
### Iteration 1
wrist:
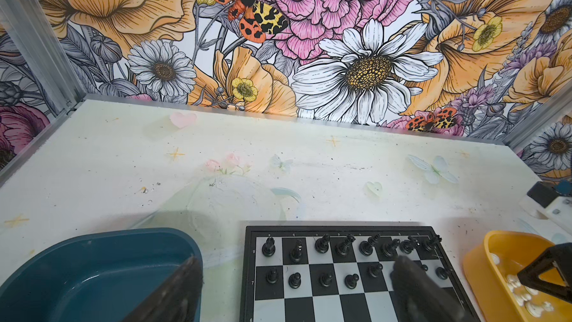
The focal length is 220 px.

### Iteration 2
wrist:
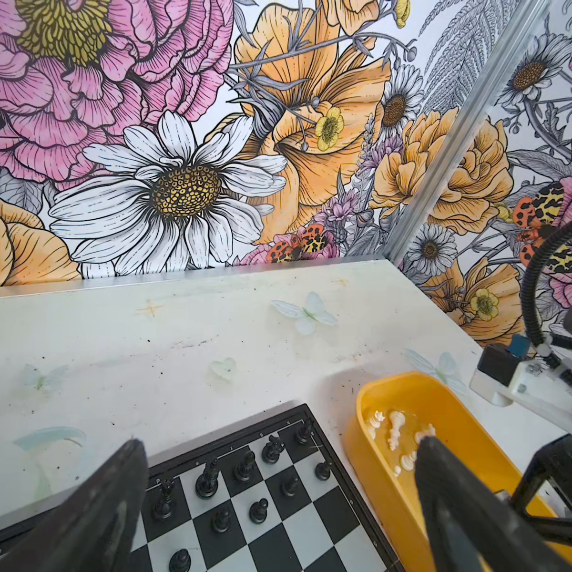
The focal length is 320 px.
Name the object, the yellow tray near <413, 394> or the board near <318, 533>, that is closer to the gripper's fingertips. the board
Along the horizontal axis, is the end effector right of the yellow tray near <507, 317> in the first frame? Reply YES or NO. NO
